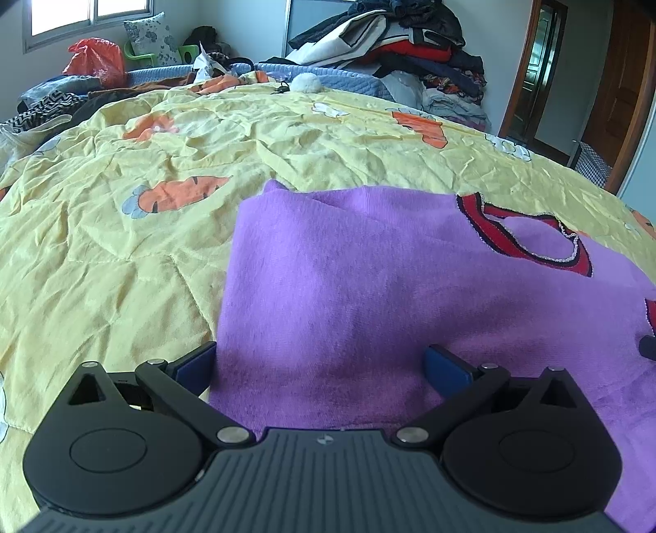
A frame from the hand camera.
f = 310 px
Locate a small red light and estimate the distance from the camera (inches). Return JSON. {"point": null, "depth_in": null}
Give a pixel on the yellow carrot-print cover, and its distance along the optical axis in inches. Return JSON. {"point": [144, 246], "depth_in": 7.2}
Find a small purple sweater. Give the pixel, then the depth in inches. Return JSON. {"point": [369, 267], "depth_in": 6.5}
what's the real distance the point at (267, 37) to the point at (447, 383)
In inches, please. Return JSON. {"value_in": 106.9}
